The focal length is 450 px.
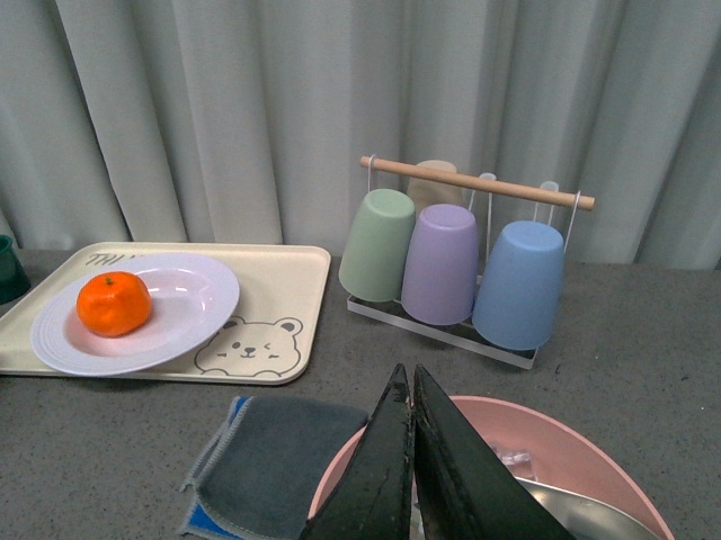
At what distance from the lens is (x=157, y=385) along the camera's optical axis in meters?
0.467

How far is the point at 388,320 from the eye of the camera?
548 millimetres

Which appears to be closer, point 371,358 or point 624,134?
point 371,358

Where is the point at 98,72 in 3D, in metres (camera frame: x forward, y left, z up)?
(0.520, 0.308, 0.238)

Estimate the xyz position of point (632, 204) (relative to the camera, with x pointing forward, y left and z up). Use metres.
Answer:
(0.630, -0.384, 0.101)

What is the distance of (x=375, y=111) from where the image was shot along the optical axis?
1.863 feet

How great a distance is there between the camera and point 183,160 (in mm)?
624

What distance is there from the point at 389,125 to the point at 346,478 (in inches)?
22.37

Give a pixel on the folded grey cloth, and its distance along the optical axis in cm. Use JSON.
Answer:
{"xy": [270, 474], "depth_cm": 36.6}

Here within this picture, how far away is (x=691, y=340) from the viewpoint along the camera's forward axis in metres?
0.522

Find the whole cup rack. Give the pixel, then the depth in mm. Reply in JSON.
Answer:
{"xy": [518, 192], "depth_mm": 459}

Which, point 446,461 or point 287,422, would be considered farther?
point 287,422

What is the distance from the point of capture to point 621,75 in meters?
0.569

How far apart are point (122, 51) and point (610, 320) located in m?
0.671

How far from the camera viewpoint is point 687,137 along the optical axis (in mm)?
601

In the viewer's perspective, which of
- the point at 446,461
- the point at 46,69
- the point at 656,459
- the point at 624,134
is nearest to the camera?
the point at 446,461

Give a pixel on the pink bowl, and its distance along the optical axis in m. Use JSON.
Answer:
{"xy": [587, 474], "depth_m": 0.282}

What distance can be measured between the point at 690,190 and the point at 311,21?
0.558m

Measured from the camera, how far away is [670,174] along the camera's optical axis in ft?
2.065

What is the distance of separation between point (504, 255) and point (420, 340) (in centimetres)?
16.7
